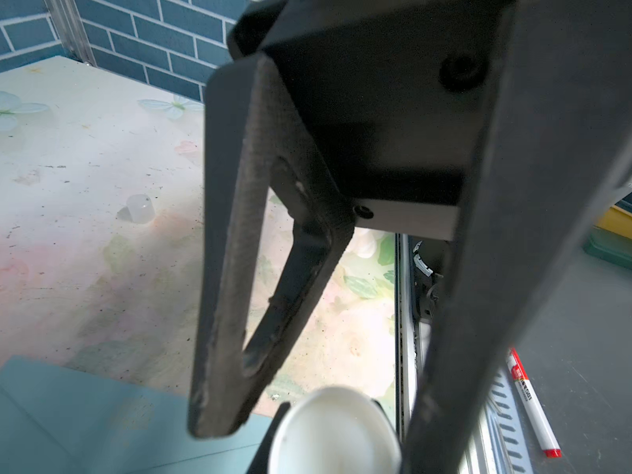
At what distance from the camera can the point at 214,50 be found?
57.3cm

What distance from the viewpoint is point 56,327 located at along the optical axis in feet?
0.82

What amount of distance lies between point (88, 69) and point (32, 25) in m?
0.10

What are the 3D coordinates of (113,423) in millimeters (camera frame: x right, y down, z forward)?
(-161, 139, 208)

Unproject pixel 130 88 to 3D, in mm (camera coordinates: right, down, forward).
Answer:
(-359, -267, 558)

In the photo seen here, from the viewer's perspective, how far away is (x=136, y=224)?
1.134 feet

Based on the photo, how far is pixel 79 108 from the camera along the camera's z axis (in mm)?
479

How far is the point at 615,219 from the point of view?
1.833 feet

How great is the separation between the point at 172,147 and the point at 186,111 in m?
0.13

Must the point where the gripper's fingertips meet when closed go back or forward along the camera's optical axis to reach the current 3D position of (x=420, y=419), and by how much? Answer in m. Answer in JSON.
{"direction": "back", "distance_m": 0.047}

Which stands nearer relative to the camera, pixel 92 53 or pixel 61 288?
pixel 61 288

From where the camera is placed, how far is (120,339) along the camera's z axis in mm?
252

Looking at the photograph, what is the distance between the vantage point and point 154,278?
301mm

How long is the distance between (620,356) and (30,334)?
72.1cm

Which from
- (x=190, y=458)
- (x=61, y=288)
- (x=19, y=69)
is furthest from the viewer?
(x=19, y=69)

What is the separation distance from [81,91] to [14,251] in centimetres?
35.4

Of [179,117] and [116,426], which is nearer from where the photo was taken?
[116,426]

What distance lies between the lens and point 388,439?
72 millimetres

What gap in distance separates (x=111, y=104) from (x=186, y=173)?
21.9 cm

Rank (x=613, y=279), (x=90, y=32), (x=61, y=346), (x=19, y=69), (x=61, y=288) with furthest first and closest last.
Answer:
1. (x=90, y=32)
2. (x=19, y=69)
3. (x=613, y=279)
4. (x=61, y=288)
5. (x=61, y=346)

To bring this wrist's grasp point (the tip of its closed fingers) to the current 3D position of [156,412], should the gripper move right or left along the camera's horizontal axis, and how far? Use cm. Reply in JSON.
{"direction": "left", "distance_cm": 13.7}

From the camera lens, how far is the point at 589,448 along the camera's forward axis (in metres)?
0.26

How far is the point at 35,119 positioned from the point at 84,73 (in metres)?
0.17

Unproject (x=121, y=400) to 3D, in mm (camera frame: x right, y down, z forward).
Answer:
(-162, 127, 219)

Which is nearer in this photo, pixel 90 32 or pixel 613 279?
pixel 613 279

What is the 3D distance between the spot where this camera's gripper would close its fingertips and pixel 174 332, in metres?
0.23

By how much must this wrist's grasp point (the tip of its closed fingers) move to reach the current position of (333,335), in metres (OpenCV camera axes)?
(0.016, 0.048, 0.206)
